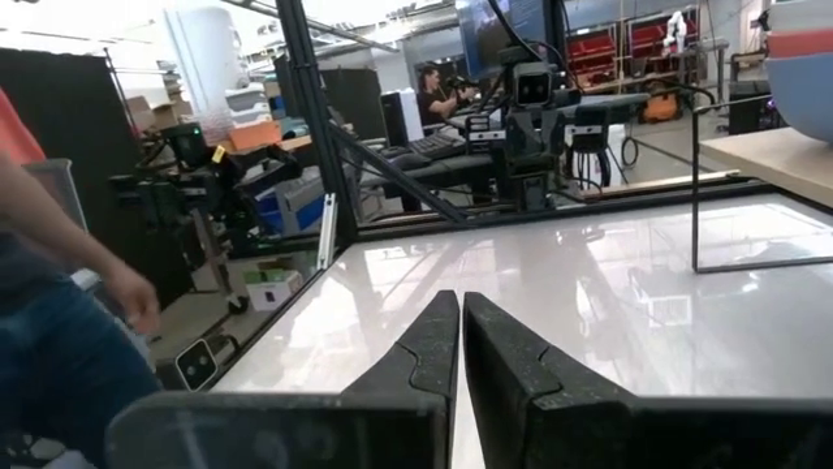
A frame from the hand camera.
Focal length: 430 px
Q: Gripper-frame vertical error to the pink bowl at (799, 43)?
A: Up by 0.080m.
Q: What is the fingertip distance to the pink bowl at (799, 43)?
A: 0.347m.
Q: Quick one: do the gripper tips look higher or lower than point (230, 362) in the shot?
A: Higher.
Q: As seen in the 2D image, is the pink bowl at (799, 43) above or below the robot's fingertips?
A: Above.
